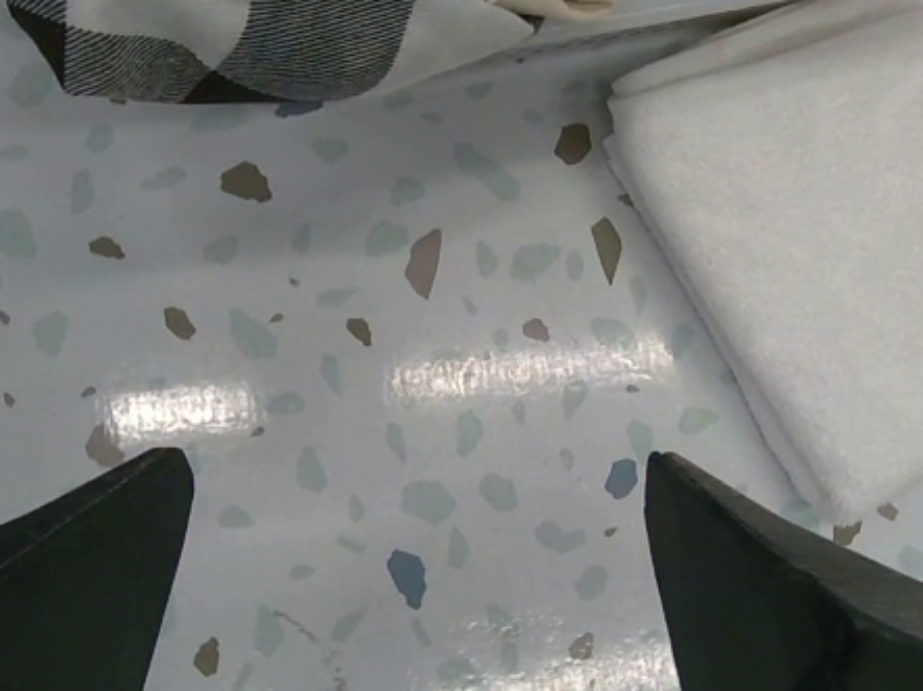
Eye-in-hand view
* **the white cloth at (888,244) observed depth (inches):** 12.3
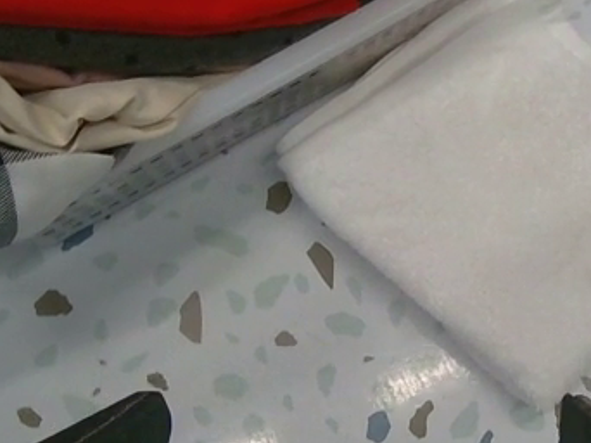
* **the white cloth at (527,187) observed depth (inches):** 13.5
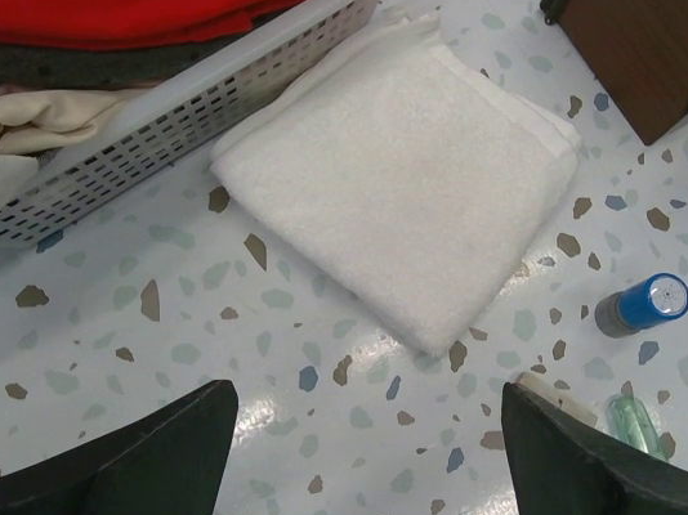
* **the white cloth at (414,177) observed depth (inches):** 12.4
